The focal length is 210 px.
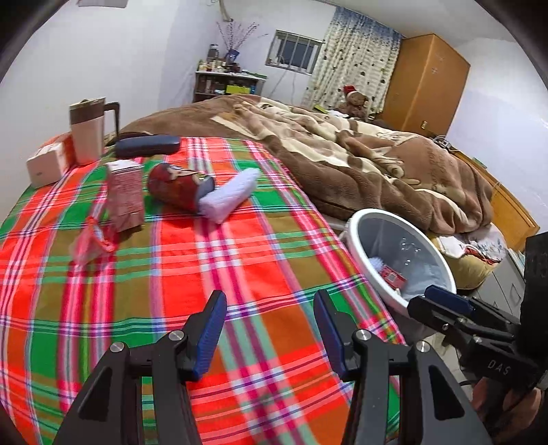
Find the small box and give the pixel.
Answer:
[46,166]

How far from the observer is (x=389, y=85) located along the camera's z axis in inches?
68.19

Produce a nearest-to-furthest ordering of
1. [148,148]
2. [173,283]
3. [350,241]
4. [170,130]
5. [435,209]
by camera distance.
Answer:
[173,283]
[350,241]
[148,148]
[170,130]
[435,209]

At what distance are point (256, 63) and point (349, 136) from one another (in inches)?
76.68

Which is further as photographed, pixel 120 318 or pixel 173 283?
pixel 173 283

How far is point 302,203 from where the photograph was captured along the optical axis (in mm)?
334

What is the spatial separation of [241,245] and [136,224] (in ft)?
0.417

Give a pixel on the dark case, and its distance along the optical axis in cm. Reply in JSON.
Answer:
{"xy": [147, 145], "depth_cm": 34.3}

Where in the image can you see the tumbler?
[87, 130]

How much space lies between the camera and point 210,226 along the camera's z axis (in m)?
0.249

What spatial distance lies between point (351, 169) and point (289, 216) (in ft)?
1.451

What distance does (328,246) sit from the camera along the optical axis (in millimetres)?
270

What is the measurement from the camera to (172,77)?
1.305 m

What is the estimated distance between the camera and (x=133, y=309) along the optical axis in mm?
151

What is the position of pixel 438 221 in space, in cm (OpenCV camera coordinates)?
(68.7, -7.4, 66.4)

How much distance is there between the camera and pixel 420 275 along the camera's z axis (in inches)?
13.99

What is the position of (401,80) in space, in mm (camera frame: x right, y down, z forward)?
(1428, -1751, 1477)

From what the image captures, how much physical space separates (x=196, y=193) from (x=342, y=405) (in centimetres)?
26.2

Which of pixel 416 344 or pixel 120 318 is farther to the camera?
pixel 120 318

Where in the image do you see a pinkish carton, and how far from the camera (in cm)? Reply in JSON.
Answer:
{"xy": [125, 197], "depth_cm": 18.0}

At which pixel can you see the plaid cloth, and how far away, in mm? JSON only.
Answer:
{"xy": [212, 274], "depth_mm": 202}

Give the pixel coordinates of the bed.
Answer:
[360,154]

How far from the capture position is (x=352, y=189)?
0.585m
